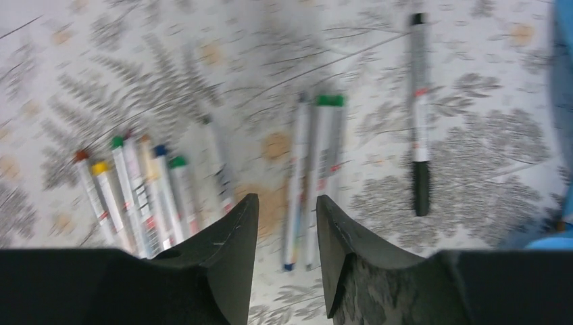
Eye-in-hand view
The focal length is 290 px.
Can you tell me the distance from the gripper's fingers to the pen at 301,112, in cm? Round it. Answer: 8
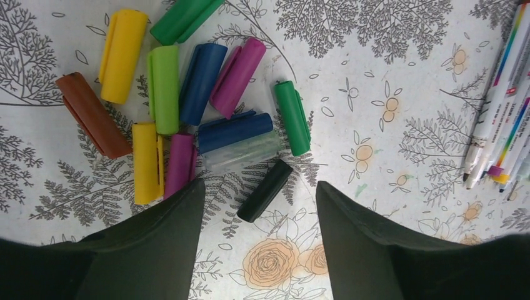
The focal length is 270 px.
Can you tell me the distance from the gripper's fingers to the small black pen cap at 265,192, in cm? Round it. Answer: 1
